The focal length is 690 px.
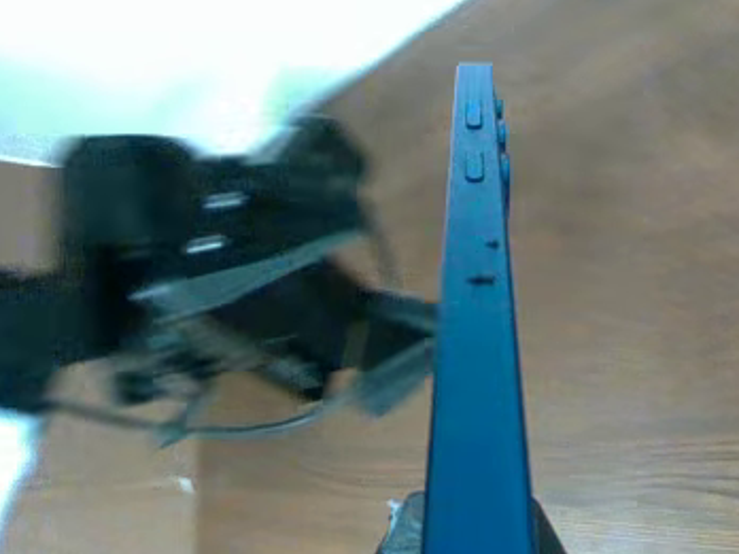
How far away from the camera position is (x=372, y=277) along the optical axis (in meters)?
0.677

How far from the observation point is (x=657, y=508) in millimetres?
392

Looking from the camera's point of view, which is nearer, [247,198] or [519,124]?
[247,198]

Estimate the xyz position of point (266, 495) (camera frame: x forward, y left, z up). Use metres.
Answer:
(0.810, 0.112, -0.248)

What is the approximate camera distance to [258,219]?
0.301 meters

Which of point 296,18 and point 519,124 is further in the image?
point 296,18

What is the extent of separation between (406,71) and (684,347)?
394 mm

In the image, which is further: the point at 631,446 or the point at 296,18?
the point at 296,18

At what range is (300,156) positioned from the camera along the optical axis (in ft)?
1.186

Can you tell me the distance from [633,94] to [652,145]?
41 mm

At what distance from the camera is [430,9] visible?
62.0 centimetres

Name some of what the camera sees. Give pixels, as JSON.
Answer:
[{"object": "phone", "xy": [472, 385]}]

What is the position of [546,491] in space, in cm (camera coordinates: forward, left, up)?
(46.8, -12.4, -15.0)

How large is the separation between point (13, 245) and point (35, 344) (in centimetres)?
62.4

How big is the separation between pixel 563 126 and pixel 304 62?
0.330 metres

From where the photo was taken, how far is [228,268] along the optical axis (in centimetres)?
28.6

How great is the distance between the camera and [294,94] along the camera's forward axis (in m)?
0.789

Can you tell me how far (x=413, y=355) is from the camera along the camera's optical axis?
1.107 feet
